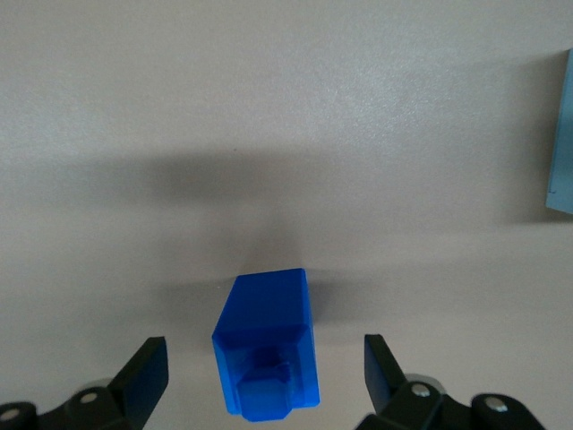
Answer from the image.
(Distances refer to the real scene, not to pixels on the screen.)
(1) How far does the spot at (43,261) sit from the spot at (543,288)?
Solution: about 32.6 cm
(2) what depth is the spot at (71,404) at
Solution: about 9.4 cm
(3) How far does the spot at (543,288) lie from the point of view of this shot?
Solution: about 22.3 cm
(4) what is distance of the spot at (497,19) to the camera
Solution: about 18.8 cm
